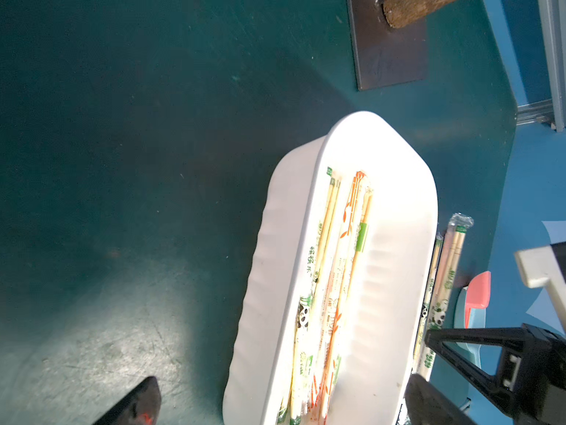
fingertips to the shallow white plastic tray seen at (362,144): 14 cm.
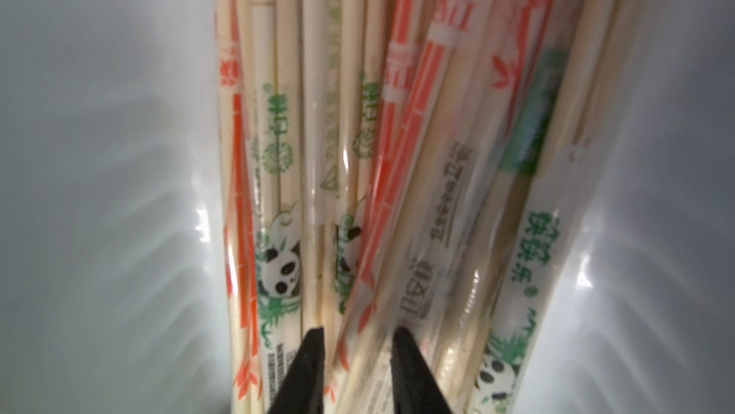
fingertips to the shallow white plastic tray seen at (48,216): 8 cm.
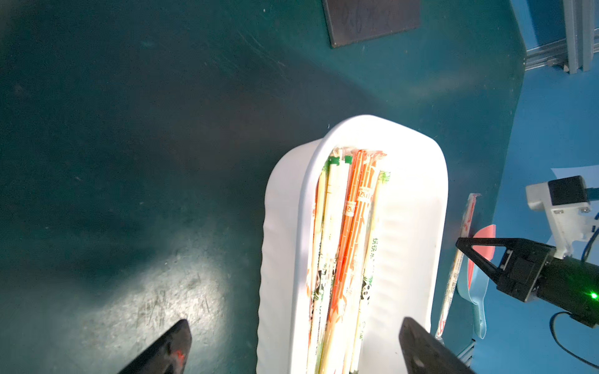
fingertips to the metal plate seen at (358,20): 21 cm.
